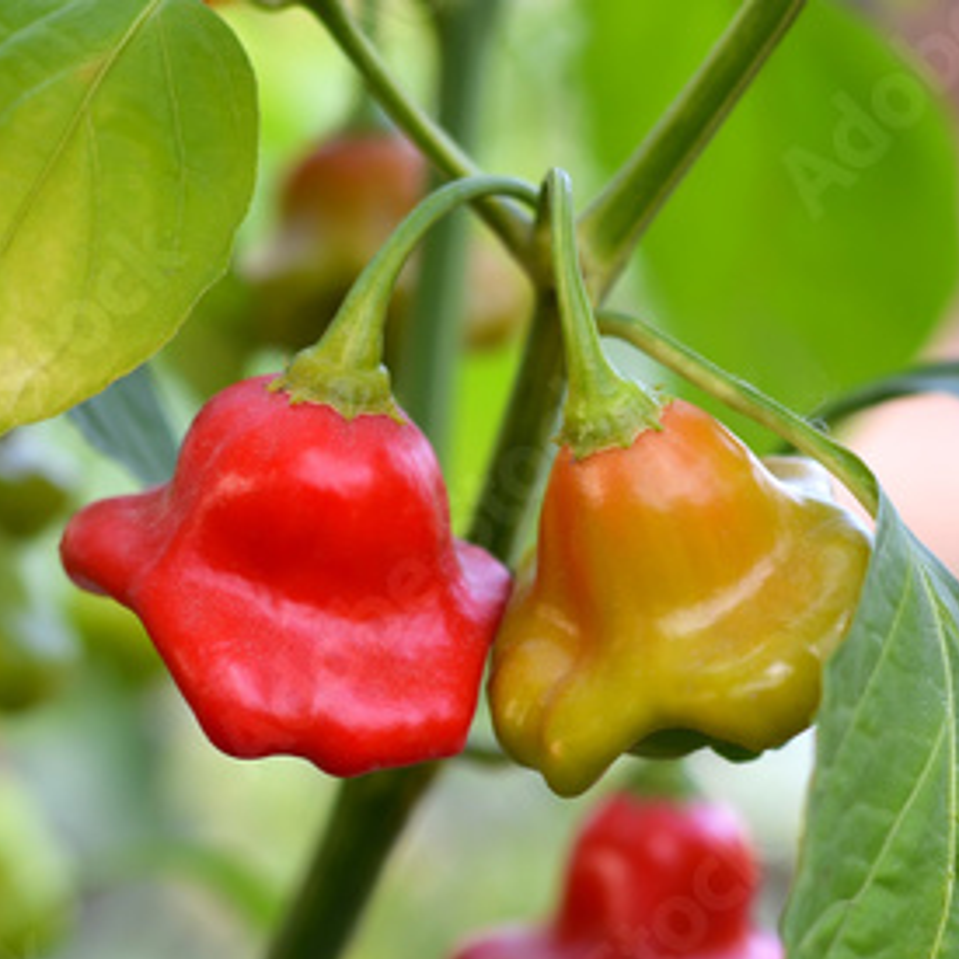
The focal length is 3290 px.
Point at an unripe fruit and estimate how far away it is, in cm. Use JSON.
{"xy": [353, 235], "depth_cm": 55.1}
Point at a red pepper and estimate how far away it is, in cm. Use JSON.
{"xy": [305, 584], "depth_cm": 38.3}
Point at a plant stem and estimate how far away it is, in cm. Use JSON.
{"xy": [587, 364], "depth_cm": 37.9}
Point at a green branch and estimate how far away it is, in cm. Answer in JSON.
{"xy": [748, 402], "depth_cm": 37.5}
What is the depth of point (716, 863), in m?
0.603
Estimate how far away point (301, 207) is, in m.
0.563
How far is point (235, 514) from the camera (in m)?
0.382
